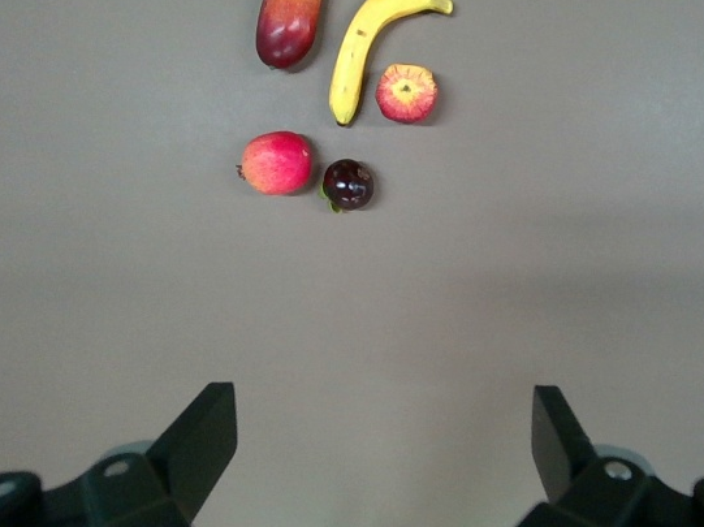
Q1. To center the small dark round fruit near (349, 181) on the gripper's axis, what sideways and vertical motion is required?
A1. 66 millimeters left, then 70 millimeters up

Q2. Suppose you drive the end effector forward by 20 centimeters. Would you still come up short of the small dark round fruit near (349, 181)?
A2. yes

